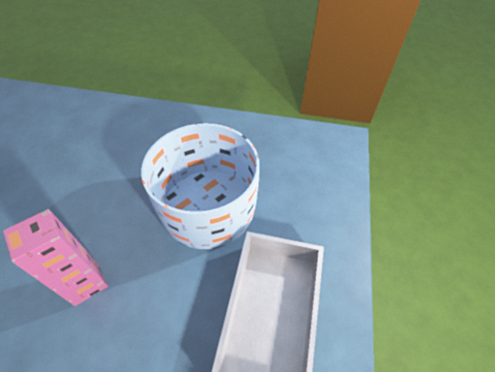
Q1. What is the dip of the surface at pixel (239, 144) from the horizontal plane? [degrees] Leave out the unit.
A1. 90

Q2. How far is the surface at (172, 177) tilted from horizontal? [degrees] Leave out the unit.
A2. 85

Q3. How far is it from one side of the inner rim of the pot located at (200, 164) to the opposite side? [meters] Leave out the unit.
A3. 0.178

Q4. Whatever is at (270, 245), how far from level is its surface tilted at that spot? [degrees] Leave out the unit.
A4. 90

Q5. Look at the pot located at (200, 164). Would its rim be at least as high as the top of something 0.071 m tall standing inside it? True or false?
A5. True

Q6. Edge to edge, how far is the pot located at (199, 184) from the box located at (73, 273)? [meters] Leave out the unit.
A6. 0.118

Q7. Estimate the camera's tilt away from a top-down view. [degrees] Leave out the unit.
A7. 37

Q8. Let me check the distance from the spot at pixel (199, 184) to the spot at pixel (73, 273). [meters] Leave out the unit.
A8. 0.270

